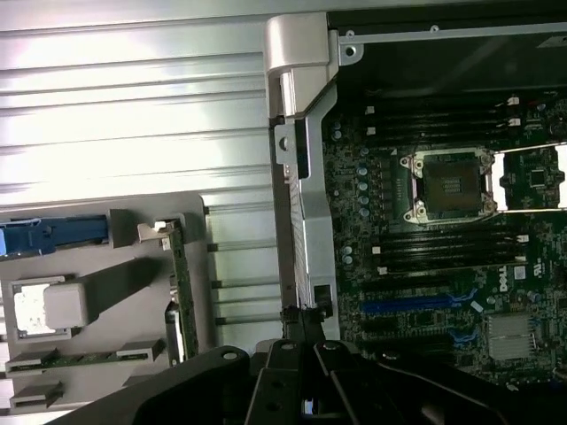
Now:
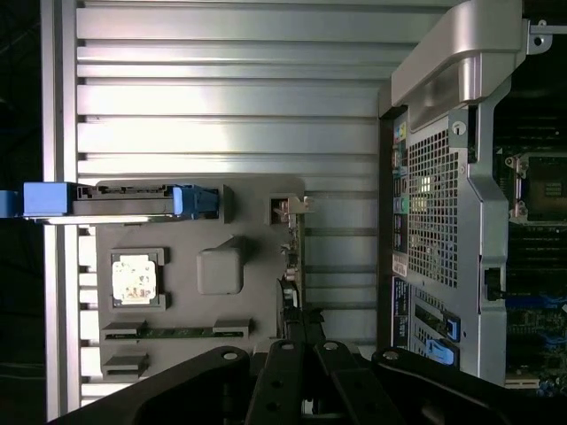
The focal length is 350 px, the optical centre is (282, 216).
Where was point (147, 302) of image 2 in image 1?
[52, 331]
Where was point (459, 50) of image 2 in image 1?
[272, 67]
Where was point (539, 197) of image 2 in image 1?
[437, 195]
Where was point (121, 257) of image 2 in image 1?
[23, 288]
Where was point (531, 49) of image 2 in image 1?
[343, 59]
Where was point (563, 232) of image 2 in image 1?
[465, 228]
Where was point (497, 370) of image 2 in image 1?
hidden
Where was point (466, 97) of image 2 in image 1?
[287, 113]
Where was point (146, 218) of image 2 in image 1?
out of view
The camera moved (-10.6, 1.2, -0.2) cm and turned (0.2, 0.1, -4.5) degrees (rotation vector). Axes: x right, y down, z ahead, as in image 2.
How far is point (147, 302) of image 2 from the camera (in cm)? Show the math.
Same point in image 1: (52, 331)
Lens distortion: small
With the camera's turn undone = (52, 331) rotated by (-0.2, -0.1, 4.5) degrees = (42, 314)
Parallax in x = 42 - 147 = -105 px
Pixels from centre = 42 - 282 = -240 px
Depth = (focal length * move right - pixels from centre * move ahead) / parallax = (350 * (-10.6) - (-240) * (-0.2)) / (-105) = (-3710 - 48) / (-105) = -3758 / (-105) = 35.8 cm
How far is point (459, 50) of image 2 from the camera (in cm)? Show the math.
Same point in image 1: (272, 67)
Lens distortion: small
With the camera's turn undone = (272, 67) rotated by (-0.2, -0.1, 4.5) degrees = (283, 68)
Parallax in x = 283 - 459 = -176 px
Pixels from centre = 283 - 282 = 1 px
Depth = (focal length * move right - pixels from centre * move ahead) / parallax = (350 * (-10.6) - 1 * (-0.2)) / (-176) = (-3710 - (-0.2)) / (-176) = -3709.8 / (-176) = 21.1 cm
